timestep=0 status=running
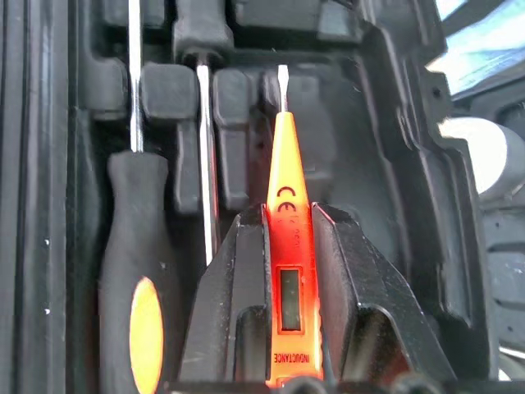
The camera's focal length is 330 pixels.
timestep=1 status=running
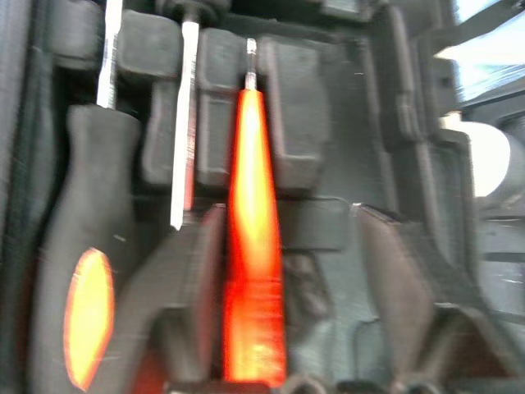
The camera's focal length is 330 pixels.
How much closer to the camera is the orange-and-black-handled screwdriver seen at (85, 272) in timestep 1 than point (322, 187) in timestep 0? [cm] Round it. 4
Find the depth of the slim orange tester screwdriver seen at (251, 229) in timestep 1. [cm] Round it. 9
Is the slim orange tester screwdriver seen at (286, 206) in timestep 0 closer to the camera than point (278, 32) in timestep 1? Yes
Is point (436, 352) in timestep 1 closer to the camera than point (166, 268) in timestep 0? Yes
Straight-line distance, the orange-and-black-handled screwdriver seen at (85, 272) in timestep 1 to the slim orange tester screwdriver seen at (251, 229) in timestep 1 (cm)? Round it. 4
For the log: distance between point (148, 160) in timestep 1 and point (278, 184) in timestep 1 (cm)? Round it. 4
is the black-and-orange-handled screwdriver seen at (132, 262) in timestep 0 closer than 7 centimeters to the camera No
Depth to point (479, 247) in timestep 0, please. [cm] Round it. 12
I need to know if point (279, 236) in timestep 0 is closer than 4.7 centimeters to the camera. No
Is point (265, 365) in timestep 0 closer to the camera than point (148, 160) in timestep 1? Yes
